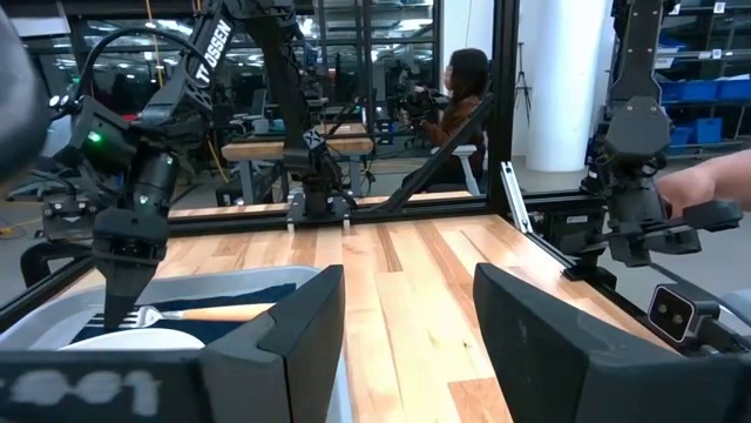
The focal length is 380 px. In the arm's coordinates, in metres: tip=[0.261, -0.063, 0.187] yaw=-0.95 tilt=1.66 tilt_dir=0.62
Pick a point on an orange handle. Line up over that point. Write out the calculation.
Orange handle: pixel (224, 310)
Where the gripper would land: below the picture
Offset right in the picture: about -0.197 m
Offset up in the picture: about 0.301 m
Picture right, in the arm's axes = (cos(yaw), sin(yaw)) = (cos(-0.95), sin(-0.95)) = (0.582, -0.813)
Picture up, in the arm's axes = (-sin(yaw), cos(yaw)) = (0.813, 0.582)
Move = offset right * picture right + offset up * picture up = -0.197 * (0.582, -0.813) + 0.301 * (0.813, 0.582) = (0.130, 0.335) m
Goal = tip + move = (0.261, -0.063) + (0.130, 0.335) = (0.391, 0.272) m
Distance to move = sqrt(0.130^2 + 0.335^2) = 0.359 m
Already lined up (within 0.02 m)? 0.359 >= 0.02, so no
